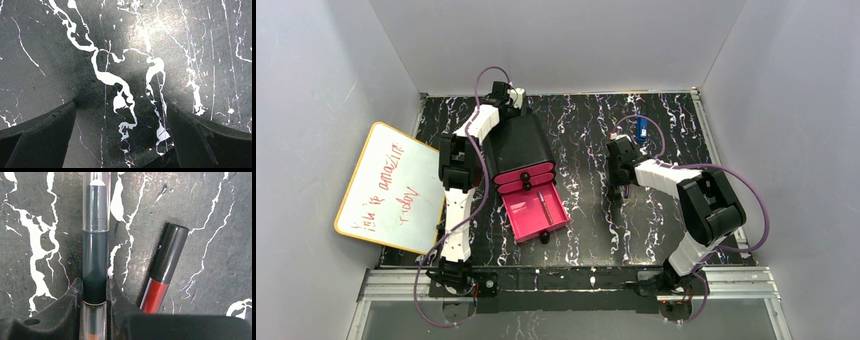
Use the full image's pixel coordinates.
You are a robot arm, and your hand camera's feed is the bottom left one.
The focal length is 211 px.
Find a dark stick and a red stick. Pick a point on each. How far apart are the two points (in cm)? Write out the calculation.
Dark stick: at (96, 251), depth: about 12.9 cm
Red stick: at (165, 268), depth: about 13.9 cm
Difference across the image: about 4.7 cm
Depth difference = 13.9 - 12.9 = 1.0 cm
Straight-line distance = sqrt(difference across the image^2 + depth difference^2) = sqrt(4.7^2 + 1.0^2) = 4.8 cm
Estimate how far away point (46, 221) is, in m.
0.14
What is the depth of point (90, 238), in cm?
12.7
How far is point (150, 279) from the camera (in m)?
0.15
